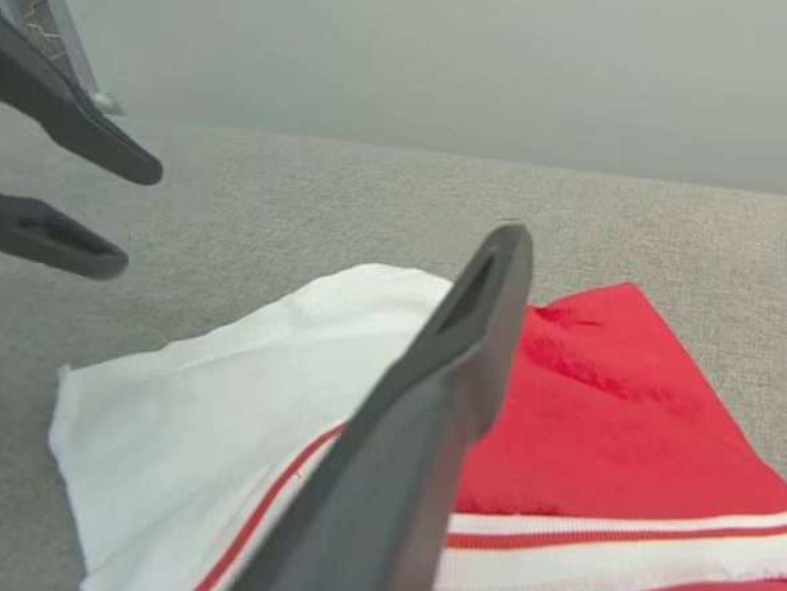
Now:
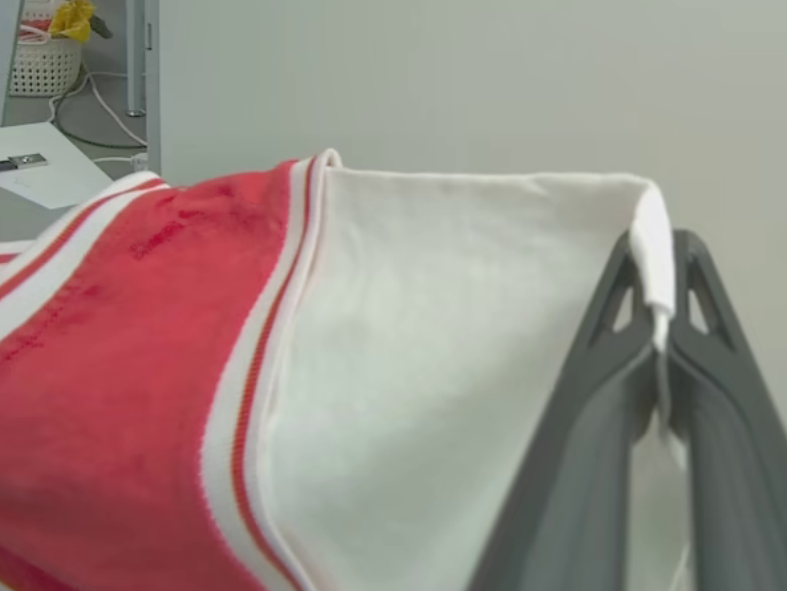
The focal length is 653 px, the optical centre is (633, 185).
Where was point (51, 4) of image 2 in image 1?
out of view
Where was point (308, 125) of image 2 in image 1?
out of view
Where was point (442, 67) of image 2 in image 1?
out of view
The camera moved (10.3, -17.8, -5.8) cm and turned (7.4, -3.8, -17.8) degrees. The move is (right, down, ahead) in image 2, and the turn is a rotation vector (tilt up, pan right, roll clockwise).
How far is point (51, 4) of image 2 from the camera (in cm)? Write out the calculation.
In image 1: out of view, so can't triangulate
Depth ≈ 149.1 cm
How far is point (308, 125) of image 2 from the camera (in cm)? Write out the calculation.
In image 1: out of view, so can't triangulate
Depth ≈ 71.4 cm
